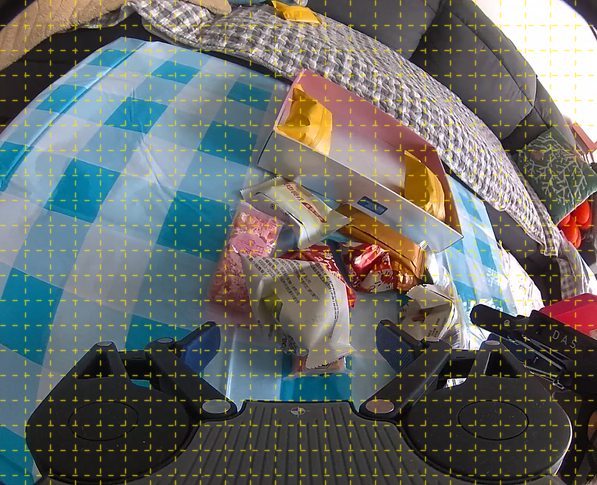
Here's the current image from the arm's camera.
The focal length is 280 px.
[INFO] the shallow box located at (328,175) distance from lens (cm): 26.1
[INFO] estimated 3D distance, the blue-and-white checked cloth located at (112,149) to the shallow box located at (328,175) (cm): 21.1
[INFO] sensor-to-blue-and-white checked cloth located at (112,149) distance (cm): 20.2
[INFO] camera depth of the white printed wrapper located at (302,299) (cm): 14.3
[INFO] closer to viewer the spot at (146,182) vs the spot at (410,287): spot at (146,182)
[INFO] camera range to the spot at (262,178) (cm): 26.4
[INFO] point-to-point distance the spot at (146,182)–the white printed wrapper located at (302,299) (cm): 16.9
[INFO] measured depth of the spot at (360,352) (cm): 21.8
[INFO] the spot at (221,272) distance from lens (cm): 18.2
